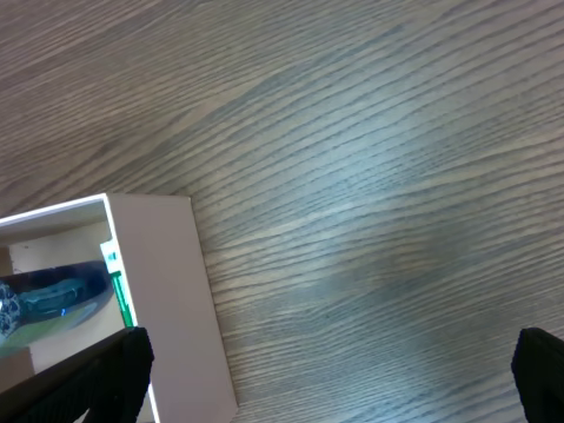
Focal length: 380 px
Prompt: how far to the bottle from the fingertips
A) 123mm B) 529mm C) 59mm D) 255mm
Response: D) 255mm

